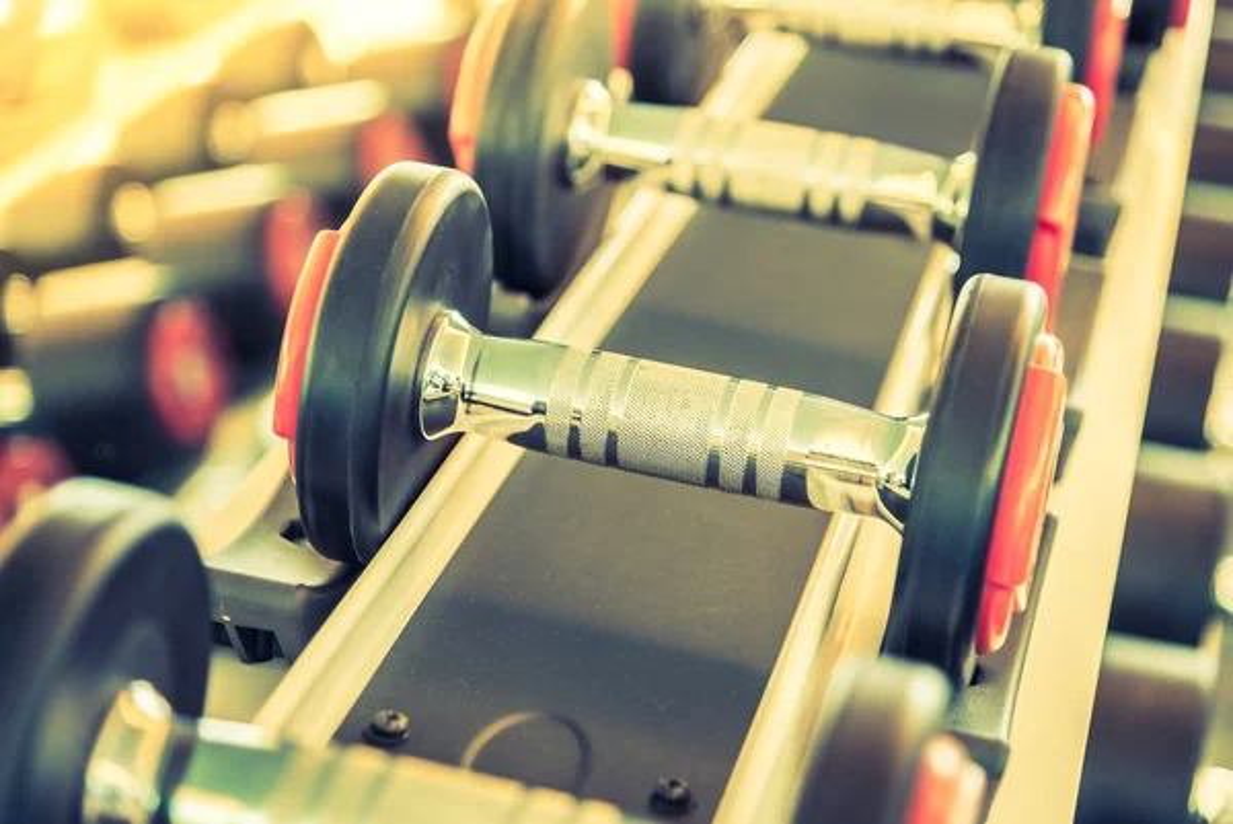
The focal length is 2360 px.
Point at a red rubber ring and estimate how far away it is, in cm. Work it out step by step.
Position in the image: (1022, 496)
Opposite edges: (989, 652), (1055, 340)
Apparent size = √((1055 − 989)² + (652 − 340)²) = 319 px
Physical size ≈ 9.3 cm
Depth = focal length × physical size ÷ apparent size = 2360 × 9.3 ÷ 319 = 68.8 cm
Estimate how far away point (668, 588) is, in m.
0.773
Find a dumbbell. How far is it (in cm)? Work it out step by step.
Position in the image: (656, 418)
Opposite edges: (286, 338), (1044, 498)
Apparent size = √((1044 − 286)² + (498 − 338)²) = 775 px
Physical size ≈ 24.1 cm
Depth = focal length × physical size ÷ apparent size = 2360 × 24.1 ÷ 775 = 73.4 cm
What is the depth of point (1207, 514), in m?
0.848
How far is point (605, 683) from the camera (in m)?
0.734
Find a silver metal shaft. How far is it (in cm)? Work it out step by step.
Position in the image: (666, 424)
Opposite edges: (420, 375), (913, 473)
Apparent size = √((913 − 420)² + (473 − 375)²) = 503 px
Physical size ≈ 15.9 cm
Depth = focal length × physical size ÷ apparent size = 2360 × 15.9 ÷ 503 = 74.6 cm
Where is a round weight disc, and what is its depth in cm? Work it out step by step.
Position in the image: (964, 473)
Opposite edges: (923, 658), (1001, 280)
Apparent size = √((1001 − 923)² + (658 − 280)²) = 386 px
Physical size ≈ 11.2 cm
Depth = focal length × physical size ÷ apparent size = 2360 × 11.2 ÷ 386 = 68.5 cm
